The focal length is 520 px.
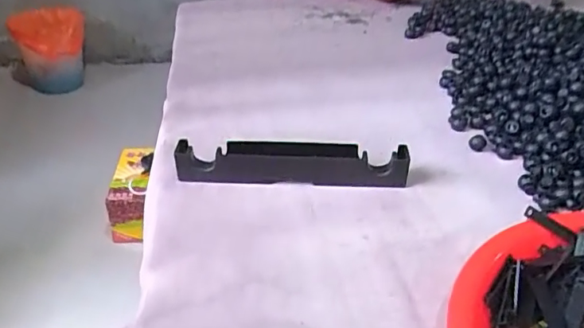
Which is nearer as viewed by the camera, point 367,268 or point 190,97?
point 367,268

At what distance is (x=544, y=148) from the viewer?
47.3cm

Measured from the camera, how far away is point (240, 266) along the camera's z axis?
14.39 inches

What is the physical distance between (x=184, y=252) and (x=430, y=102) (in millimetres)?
337

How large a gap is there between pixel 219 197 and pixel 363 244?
13.4cm

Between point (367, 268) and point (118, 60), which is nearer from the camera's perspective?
point (367, 268)

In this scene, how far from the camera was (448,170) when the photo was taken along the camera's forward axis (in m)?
0.471

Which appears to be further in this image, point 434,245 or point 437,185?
point 437,185

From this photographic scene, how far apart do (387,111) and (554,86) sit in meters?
0.167

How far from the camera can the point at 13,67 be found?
1.781m

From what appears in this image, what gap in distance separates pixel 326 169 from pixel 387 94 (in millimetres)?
197

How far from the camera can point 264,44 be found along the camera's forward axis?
745 mm

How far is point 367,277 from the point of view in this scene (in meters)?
0.357

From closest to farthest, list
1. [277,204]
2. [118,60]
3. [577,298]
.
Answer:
[577,298] → [277,204] → [118,60]

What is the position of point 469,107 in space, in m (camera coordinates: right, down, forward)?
(0.190, -0.060, 0.557)

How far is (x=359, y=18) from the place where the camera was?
835 millimetres

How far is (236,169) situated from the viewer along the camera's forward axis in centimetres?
44.8

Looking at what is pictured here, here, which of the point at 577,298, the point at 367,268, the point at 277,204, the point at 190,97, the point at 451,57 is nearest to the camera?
the point at 577,298

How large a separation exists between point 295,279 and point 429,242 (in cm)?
10.7

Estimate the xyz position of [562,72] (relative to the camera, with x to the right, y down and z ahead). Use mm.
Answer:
(278, -94, 535)

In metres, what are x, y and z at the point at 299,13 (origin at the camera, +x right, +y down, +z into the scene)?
(0.012, -0.242, 0.840)

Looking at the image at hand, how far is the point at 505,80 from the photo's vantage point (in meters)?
0.572
